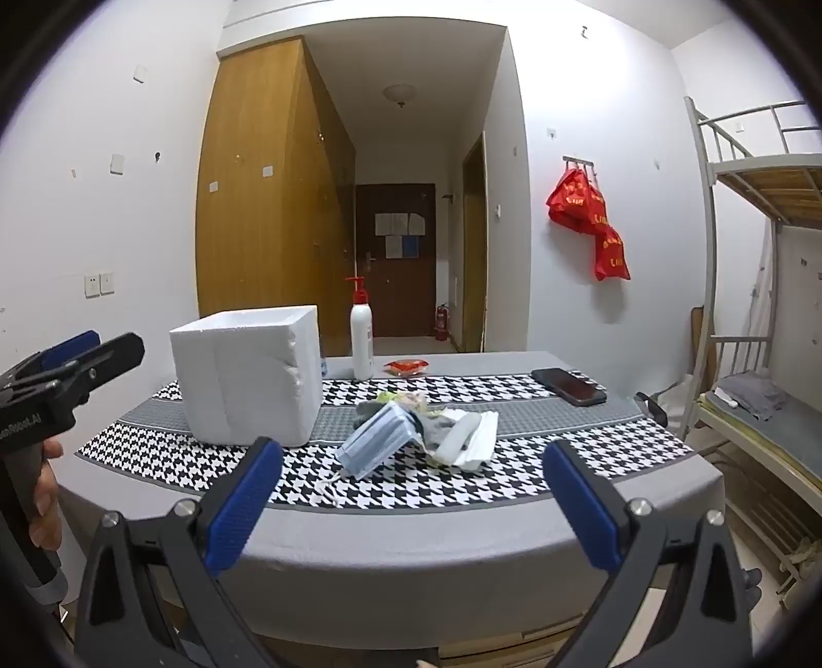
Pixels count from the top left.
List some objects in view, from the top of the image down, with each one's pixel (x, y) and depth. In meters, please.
- white ceiling lamp: [400, 94]; 2.081 m
- brown door: [474, 202]; 2.760 m
- red plastic bag: [568, 204]; 1.254 m
- red plastic bag: [598, 222]; 1.280 m
- wooden wardrobe: [275, 223]; 1.456 m
- red plastic bag: [610, 260]; 1.358 m
- brown door: [402, 292]; 4.109 m
- white pump bottle: [361, 315]; 0.585 m
- red fire extinguisher: [441, 333]; 4.038 m
- red snack packet: [403, 368]; 0.628 m
- white foam box: [244, 376]; 0.339 m
- black smartphone: [575, 390]; 0.507 m
- blue face mask: [392, 428]; 0.317 m
- houndstooth table runner: [631, 444]; 0.342 m

